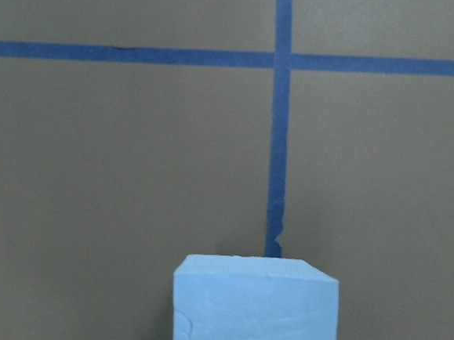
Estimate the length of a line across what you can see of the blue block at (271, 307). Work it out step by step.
Physical span: about 6.0 cm
Edges: (174, 307), (337, 307)
Span in pixels = 337 - 174 = 163 px
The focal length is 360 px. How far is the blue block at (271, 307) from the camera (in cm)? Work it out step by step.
Distance = focal length * physical span / span in pixels = 360 * 6.0 / 163 = 13.3 cm
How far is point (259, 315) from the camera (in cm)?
13.1
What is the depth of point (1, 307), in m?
0.205
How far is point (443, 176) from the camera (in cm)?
20.9
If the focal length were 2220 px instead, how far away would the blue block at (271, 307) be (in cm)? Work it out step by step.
Distance = focal length * physical span / span in pixels = 2220 * 6.0 / 163 = 81.7 cm
